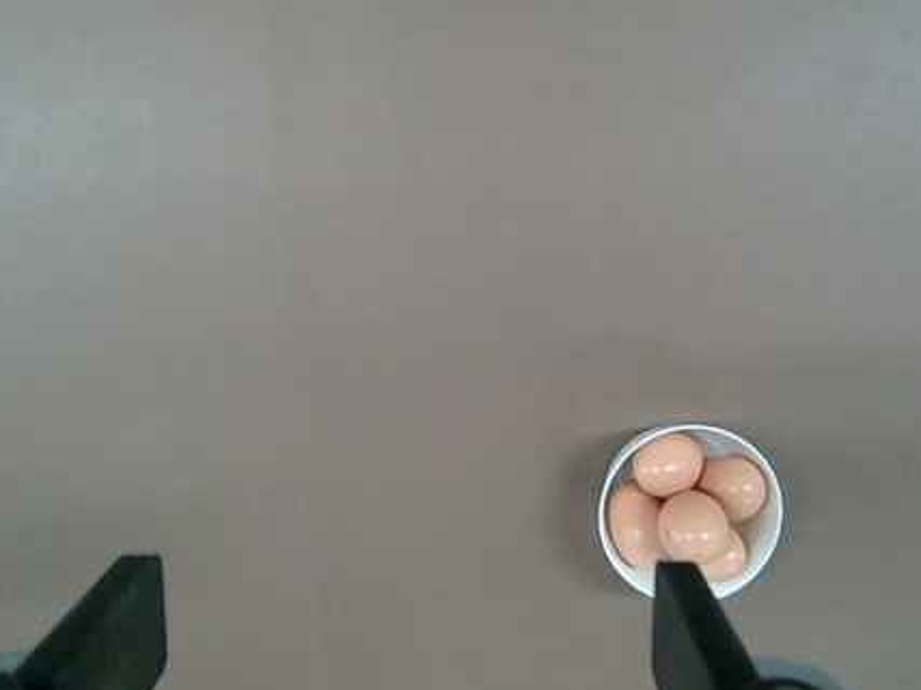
Assuming the camera doesn't move, which way should the egg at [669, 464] be pushed sideways so it sits in the horizontal centre of the image? left
Is the gripper on the left-hand side of the white bowl at [760, 531]? yes
